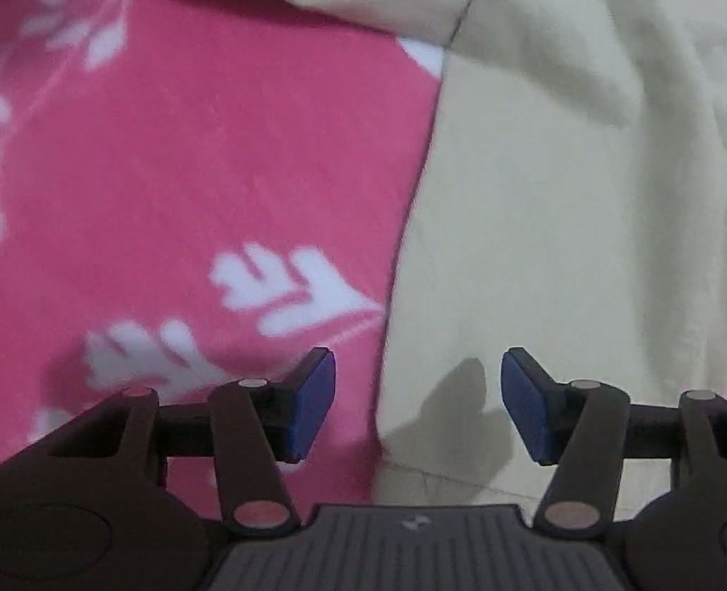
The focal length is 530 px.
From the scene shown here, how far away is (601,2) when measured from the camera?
0.227 meters

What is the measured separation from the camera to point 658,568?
4.6 cm

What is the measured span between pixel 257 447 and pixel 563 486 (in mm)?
46

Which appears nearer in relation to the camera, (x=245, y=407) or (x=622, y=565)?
(x=622, y=565)

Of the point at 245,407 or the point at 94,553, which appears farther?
the point at 245,407

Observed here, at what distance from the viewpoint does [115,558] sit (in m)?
0.052

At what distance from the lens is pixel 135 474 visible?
0.067 meters

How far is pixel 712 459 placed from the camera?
6.4cm

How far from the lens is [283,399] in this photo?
0.347 ft

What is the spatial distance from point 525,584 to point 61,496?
6.0 cm

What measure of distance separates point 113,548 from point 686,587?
65 mm

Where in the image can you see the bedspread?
(89,117)

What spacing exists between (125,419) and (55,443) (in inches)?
0.63

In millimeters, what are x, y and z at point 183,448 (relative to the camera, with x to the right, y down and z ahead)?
(-34, 28, 91)

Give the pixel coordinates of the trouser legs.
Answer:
(584, 117)

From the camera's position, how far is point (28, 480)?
6.3 cm

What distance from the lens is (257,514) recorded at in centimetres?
6.3

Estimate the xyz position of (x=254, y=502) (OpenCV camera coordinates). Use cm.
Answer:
(-1.5, 2.7, 6.5)
